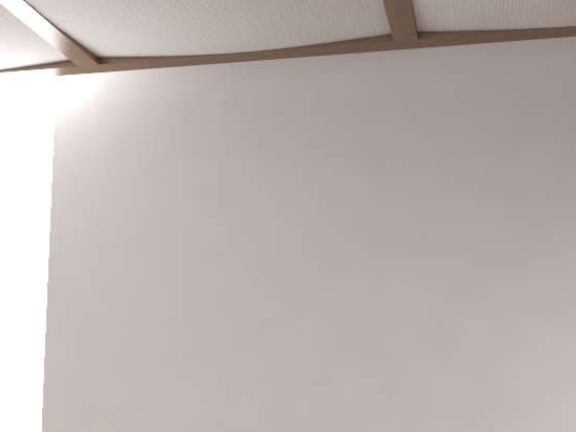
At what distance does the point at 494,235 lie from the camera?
4.06m

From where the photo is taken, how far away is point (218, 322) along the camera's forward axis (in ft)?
13.9

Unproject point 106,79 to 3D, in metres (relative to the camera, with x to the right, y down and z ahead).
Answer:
(-0.89, -0.67, 4.58)

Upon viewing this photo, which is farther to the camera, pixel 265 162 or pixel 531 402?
pixel 265 162

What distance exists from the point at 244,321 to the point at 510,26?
1.69m

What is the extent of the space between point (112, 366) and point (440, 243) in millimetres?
1607

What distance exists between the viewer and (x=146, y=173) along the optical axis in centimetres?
444

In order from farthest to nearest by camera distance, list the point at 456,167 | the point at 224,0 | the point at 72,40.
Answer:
the point at 456,167 → the point at 72,40 → the point at 224,0

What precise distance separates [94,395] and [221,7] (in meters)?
1.93

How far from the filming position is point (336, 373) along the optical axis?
161 inches

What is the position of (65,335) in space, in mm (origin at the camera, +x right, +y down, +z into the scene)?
(-1055, 570, 4374)

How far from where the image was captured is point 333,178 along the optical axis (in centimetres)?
425

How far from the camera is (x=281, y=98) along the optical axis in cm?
438

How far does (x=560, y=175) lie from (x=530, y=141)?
0.20 metres

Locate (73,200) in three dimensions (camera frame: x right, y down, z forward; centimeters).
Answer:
(-104, -8, 449)

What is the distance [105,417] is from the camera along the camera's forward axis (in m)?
4.26

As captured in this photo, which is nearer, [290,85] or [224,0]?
[224,0]

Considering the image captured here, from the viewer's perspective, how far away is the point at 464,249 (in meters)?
4.07

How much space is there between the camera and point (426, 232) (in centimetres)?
412

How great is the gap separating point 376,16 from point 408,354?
4.70ft

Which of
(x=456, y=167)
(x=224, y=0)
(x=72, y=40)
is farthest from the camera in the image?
(x=456, y=167)

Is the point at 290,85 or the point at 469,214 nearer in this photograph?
the point at 469,214

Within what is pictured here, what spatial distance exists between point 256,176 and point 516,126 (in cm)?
117
